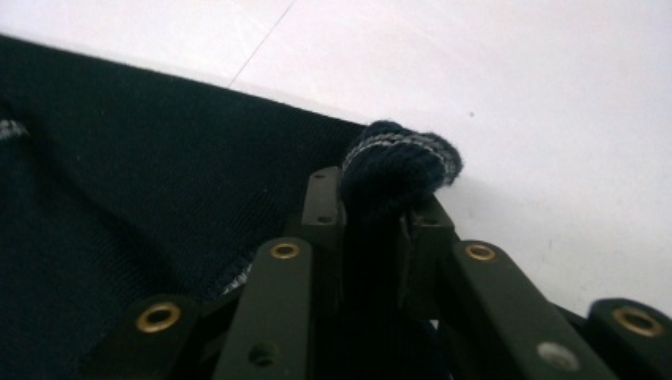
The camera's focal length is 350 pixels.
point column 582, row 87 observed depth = 6.4 in
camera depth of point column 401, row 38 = 7.5 in
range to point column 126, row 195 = 7.0 in
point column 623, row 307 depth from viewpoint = 2.4 in
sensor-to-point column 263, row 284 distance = 2.4 in
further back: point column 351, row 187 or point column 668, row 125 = point column 668, row 125
